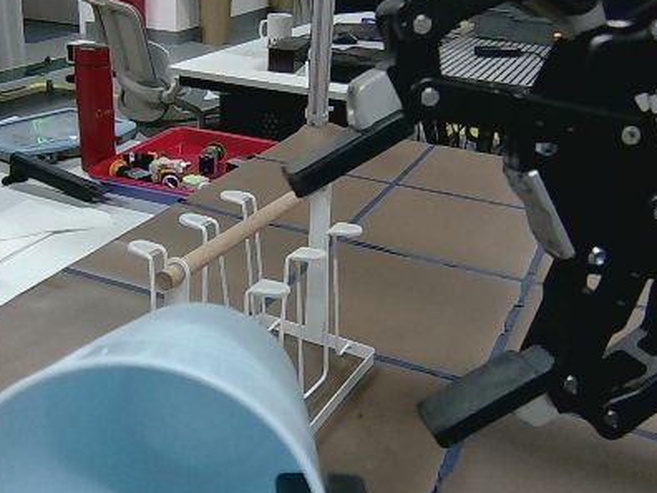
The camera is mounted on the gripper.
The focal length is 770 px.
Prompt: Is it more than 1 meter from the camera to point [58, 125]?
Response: yes

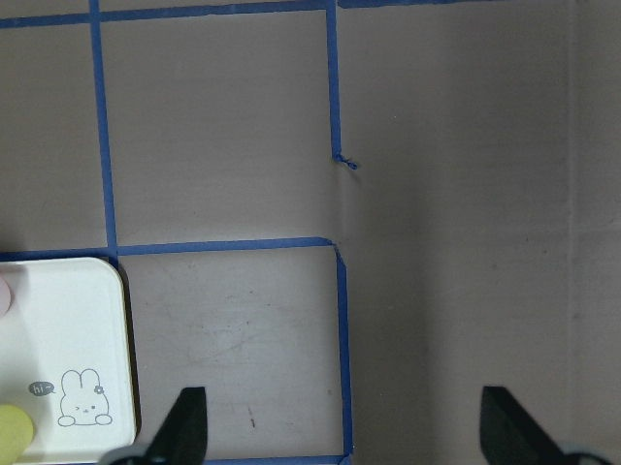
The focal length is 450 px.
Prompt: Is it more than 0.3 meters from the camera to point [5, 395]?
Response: yes

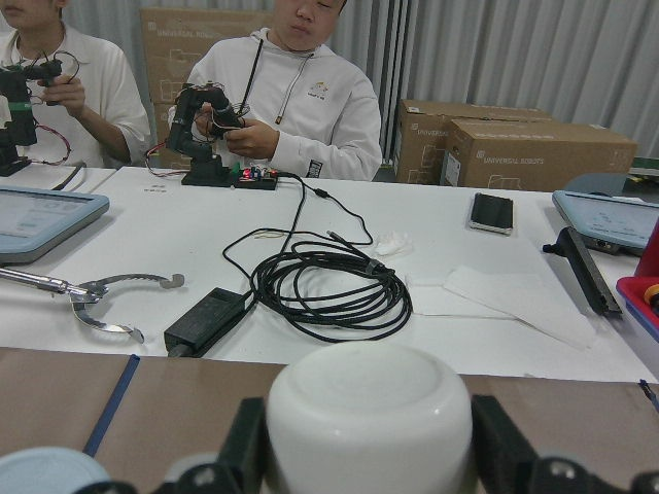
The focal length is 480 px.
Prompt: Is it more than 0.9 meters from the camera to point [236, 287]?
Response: no

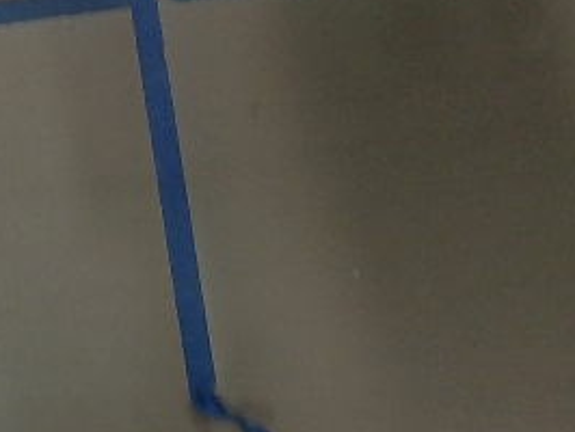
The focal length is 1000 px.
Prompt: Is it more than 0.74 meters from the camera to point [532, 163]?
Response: no

